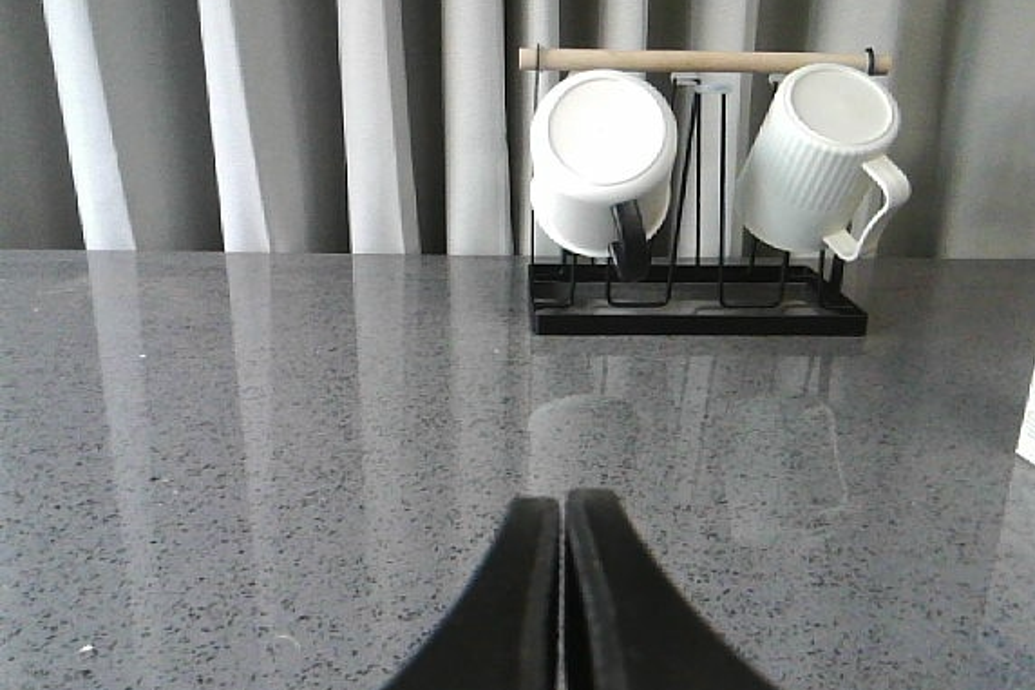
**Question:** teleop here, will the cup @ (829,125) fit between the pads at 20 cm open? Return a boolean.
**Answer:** True

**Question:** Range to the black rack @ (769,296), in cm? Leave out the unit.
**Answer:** 67.0

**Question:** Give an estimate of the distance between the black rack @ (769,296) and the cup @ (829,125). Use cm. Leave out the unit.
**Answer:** 17.1

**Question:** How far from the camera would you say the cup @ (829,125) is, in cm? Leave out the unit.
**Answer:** 52.8

